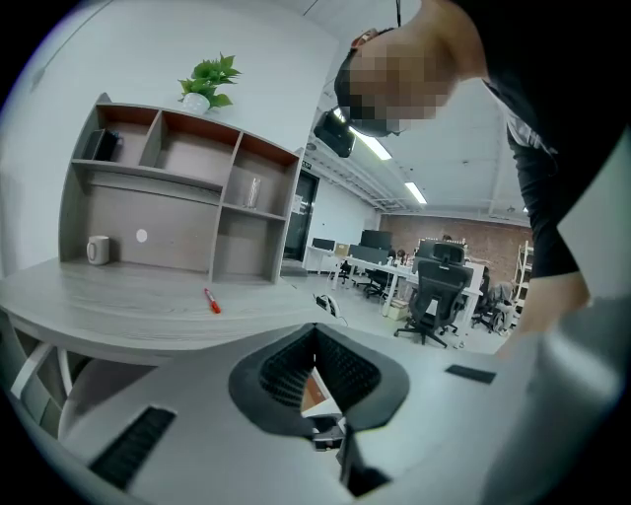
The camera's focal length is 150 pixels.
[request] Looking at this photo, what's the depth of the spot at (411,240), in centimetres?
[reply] The range from the camera to the spot at (411,240) is 443 centimetres.
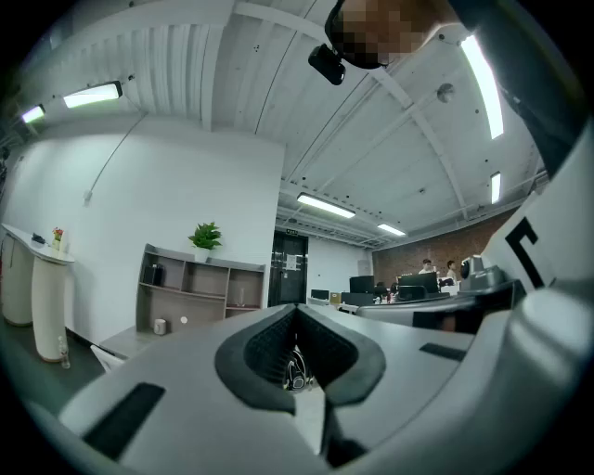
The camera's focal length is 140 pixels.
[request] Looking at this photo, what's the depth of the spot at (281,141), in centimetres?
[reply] The range from the camera to the spot at (281,141) is 163 centimetres.
